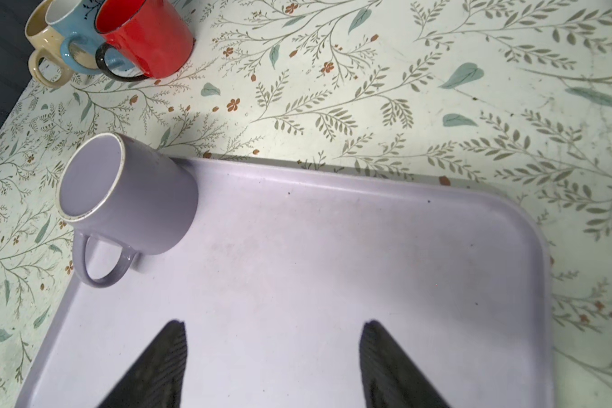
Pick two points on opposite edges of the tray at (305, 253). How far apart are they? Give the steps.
Physical size ≈ 39.5 cm
Edges: (61, 300), (549, 300)
Apparent size = 549 - 61 = 488 px
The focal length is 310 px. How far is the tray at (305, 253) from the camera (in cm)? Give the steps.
Depth = focal length × physical size / apparent size = 310 × 39.5 / 488 = 25.1 cm
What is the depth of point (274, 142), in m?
0.295
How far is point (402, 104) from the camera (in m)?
0.255
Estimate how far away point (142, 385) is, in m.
0.067
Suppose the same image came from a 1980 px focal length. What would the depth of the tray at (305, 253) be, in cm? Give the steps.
Depth = focal length × physical size / apparent size = 1980 × 39.5 / 488 = 160.3 cm
